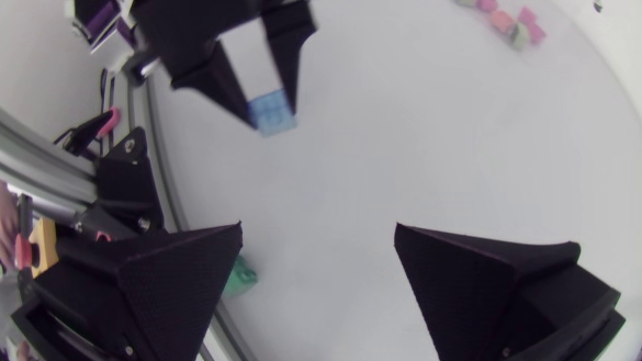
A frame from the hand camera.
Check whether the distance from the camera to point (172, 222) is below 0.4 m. yes
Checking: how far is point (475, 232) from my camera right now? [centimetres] 19.3
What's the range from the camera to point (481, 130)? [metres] 0.220
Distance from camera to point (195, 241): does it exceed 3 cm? yes
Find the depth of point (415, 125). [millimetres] 228
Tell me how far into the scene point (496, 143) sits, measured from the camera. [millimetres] 214
